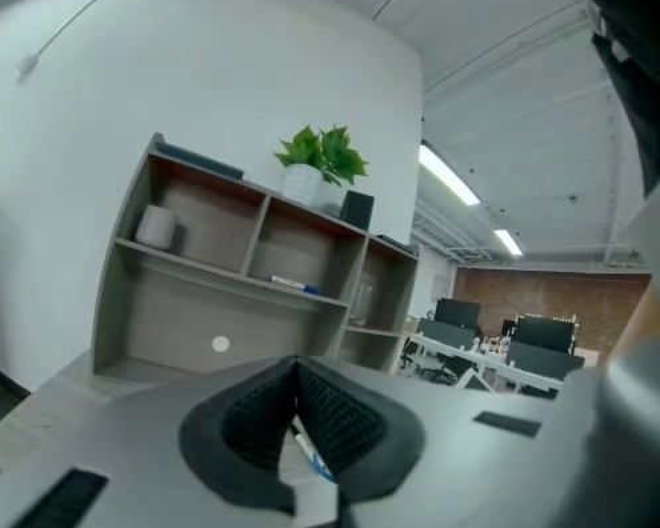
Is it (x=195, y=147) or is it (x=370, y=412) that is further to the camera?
(x=195, y=147)

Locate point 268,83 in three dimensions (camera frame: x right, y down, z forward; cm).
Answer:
(-19.6, -65.8, 55.1)

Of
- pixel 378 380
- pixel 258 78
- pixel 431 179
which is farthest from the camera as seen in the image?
pixel 431 179

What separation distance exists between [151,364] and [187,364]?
10.7 centimetres

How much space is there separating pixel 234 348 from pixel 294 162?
56.3 centimetres

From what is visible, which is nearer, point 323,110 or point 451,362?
point 323,110

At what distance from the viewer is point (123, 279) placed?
1.140ft

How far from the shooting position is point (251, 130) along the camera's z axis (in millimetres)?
536

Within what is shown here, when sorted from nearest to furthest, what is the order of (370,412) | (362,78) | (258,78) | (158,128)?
(370,412), (158,128), (258,78), (362,78)

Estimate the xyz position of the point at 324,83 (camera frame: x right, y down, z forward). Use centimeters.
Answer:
(0.6, -74.1, 65.9)

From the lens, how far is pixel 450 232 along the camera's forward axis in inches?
155.36

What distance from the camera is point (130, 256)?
0.36 metres

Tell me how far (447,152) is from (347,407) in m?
2.81

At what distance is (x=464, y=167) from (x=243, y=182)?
2.82 m

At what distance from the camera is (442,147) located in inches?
75.73

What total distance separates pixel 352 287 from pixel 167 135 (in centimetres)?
72.3

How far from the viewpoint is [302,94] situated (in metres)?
0.61

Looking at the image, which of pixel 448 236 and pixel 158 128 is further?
pixel 448 236

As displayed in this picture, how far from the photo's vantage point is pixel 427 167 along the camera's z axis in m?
1.86

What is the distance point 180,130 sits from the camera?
0.43 m

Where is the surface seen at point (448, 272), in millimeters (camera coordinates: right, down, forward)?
(3252, 244, 5257)

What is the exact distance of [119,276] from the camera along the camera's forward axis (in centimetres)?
32.6

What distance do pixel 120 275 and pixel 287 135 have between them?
652mm
